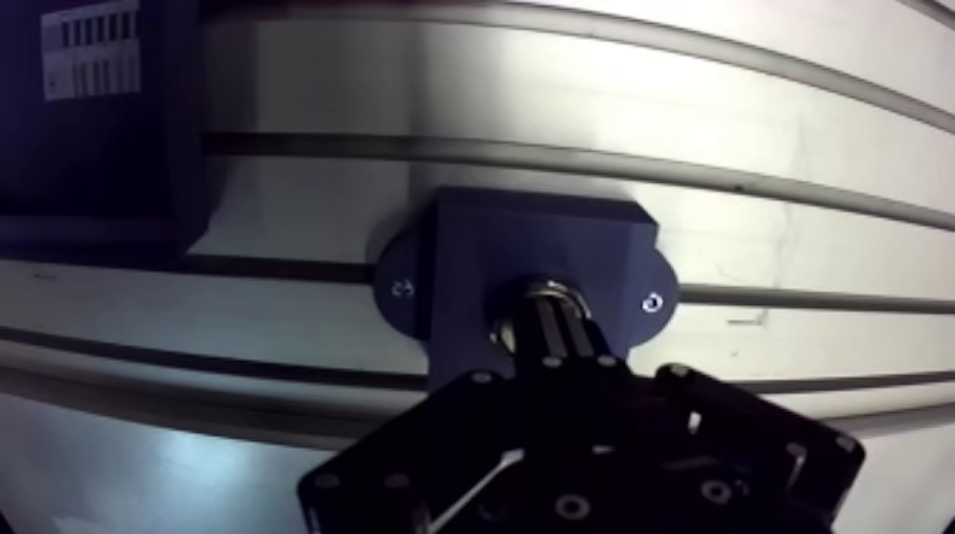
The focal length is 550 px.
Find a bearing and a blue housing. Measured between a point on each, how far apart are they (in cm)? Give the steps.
Bearing: at (543, 289), depth ≈ 17.9 cm
Blue housing: at (476, 242), depth ≈ 17.9 cm
Difference in the image plane ≈ 2.7 cm
Depth difference = 17.9 - 17.9 = 0.0 cm
Straight-line distance = sqrt(difference in the image plane^2 + depth difference^2) = sqrt(2.7^2 + 0.0^2) = 2.7 cm
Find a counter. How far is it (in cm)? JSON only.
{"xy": [796, 172], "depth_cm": 19.1}
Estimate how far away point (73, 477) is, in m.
0.248
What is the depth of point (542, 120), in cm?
18.4
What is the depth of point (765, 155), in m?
0.188
